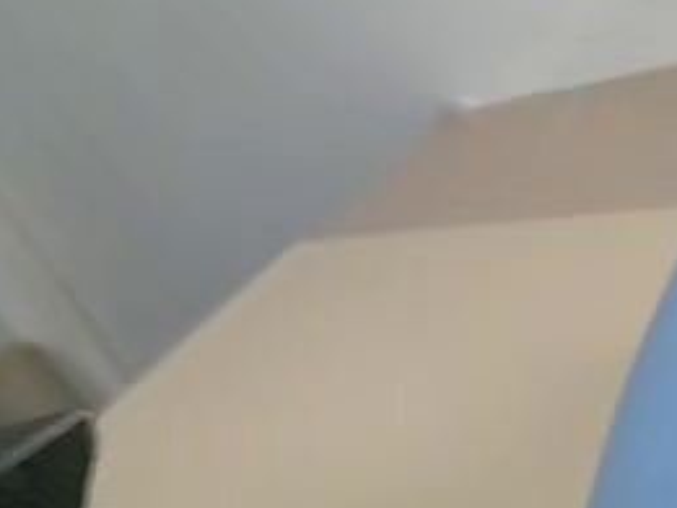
Could you tell me how far apart the surface at [294, 273] and the surface at [60, 485] really are? Answer: Around 69.5 centimeters, point to point.
For this image, determine the depth of the surface at [60, 485]. Answer: About 8.6 centimeters.
How far off is the surface at [452, 81] from whoever took this picture? Answer: About 86.0 centimeters.
Is the surface at [309, 265] set back farther from the camera than the surface at [35, 431]? Answer yes or no. Answer: Yes.
Give me the range from the camera to the surface at [294, 273]. Answer: Roughly 78.1 centimeters from the viewpoint.
Compute the norm of the vector from the surface at [309, 265] to the surface at [452, 81]. Answer: Best guess: 20.6 centimeters.
